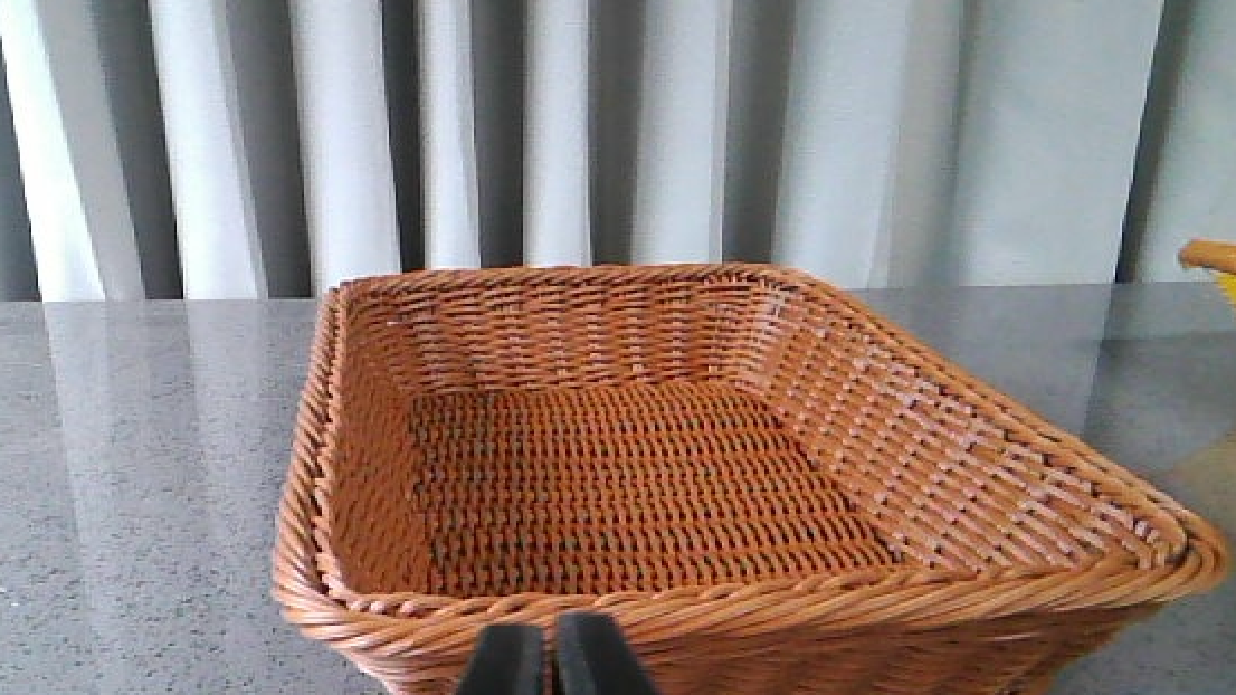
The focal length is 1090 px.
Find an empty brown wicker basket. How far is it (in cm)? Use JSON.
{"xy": [745, 600], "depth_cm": 24.5}
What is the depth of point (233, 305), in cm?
73.4
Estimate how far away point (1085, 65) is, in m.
0.725
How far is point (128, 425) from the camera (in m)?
0.527
